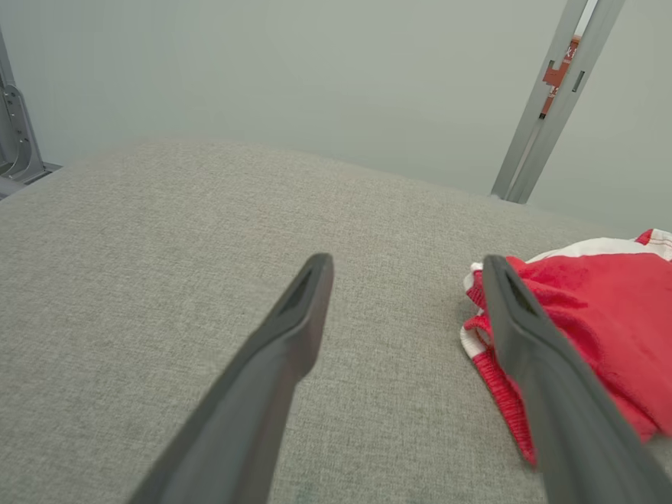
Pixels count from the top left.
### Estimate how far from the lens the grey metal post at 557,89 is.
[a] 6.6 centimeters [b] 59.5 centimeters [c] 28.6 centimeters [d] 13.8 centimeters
b

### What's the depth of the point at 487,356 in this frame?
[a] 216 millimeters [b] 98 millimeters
a

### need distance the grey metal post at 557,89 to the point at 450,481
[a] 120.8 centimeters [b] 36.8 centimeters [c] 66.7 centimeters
c

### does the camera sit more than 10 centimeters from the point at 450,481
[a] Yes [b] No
a

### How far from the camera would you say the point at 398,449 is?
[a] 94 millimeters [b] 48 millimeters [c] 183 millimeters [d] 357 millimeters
c

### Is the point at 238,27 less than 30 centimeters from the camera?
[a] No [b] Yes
a

